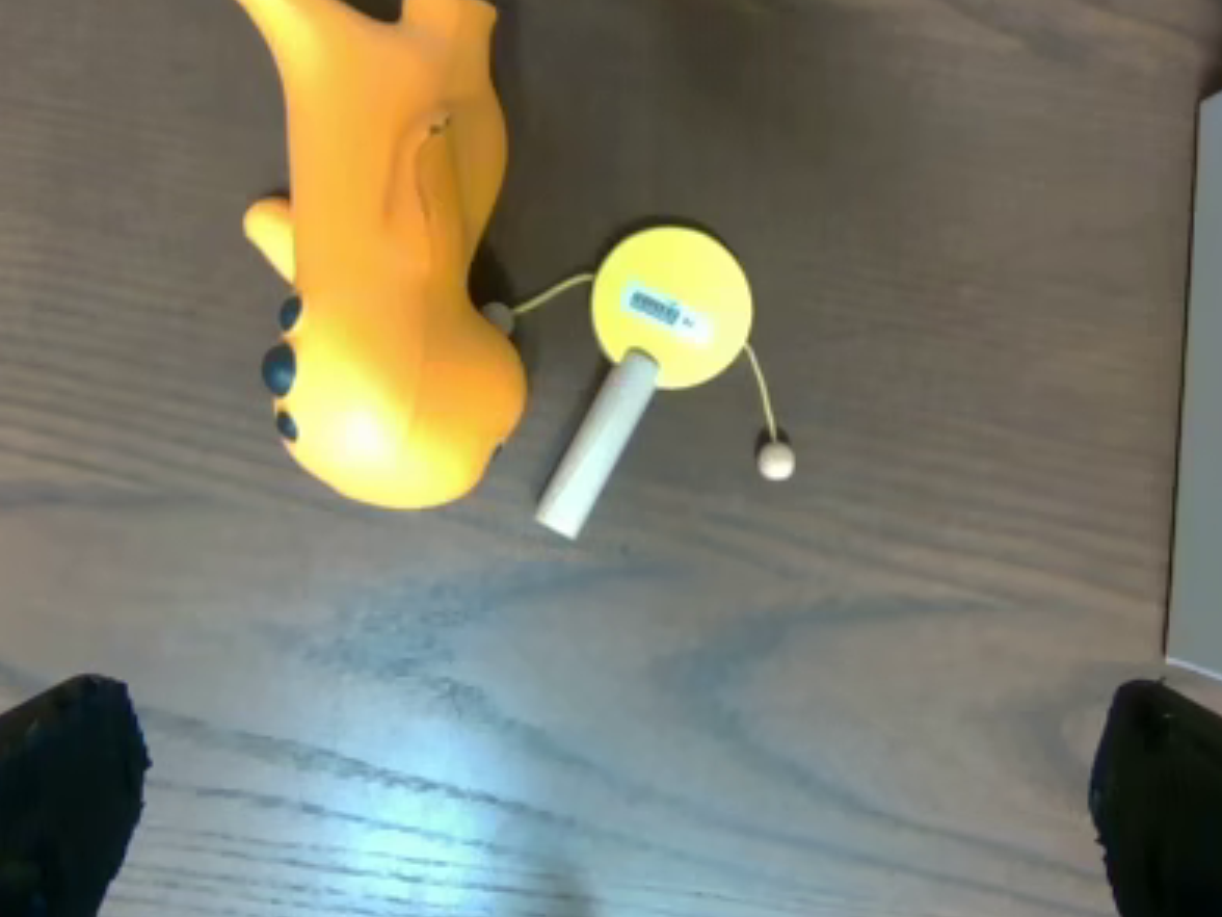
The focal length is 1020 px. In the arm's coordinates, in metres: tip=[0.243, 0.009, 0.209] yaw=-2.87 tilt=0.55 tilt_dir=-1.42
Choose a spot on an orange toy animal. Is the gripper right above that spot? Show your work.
Orange toy animal: at (391, 369)
Where the gripper would land: (545, 549)
Offset right in the image ≈ -0.041 m
Offset up in the image ≈ 0.050 m
Image right, in the arm's axes = (cos(yaw), sin(yaw)) = (cos(-2.87), sin(-2.87)) = (-0.963, -0.268)
Image up, in the arm's axes = (-sin(yaw), cos(yaw)) = (0.268, -0.963)
Move = offset right × image right + offset up × image up = -0.041 × (-0.963, -0.268) + 0.050 × (0.268, -0.963) = (0.053, -0.037) m
Target = tip + move = (0.243, 0.009) + (0.053, -0.037) = (0.296, -0.028) m
Length of the move = √(0.053² + (-0.037)²) = 0.065 m
Lined up (within 0.02 m)? 0.065 ≥ 0.02, so no
